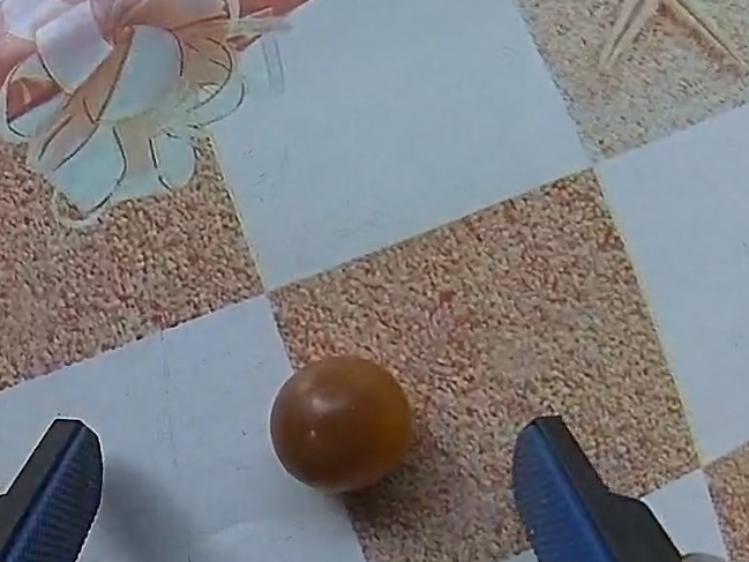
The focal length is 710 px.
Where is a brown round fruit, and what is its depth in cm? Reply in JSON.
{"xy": [337, 417], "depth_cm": 10.6}
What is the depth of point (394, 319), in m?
0.126
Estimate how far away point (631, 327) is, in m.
0.122
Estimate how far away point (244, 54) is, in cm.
13.4
